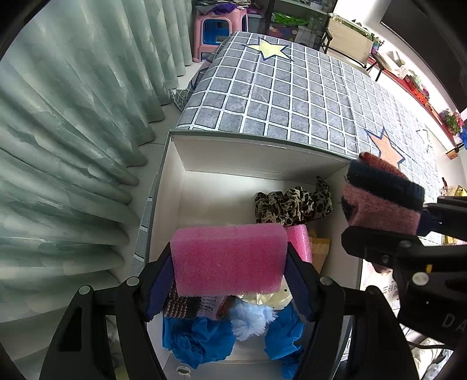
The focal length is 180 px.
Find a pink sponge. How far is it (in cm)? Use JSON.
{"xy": [229, 258], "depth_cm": 9.6}
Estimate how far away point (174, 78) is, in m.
0.85
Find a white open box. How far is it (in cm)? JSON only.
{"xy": [233, 152], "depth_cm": 18.6}
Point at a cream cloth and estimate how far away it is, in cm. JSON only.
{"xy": [268, 298], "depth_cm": 14.5}
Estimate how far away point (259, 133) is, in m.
0.27
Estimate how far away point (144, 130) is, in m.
0.75
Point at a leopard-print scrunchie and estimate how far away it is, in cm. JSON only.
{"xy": [292, 205], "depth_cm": 16.8}
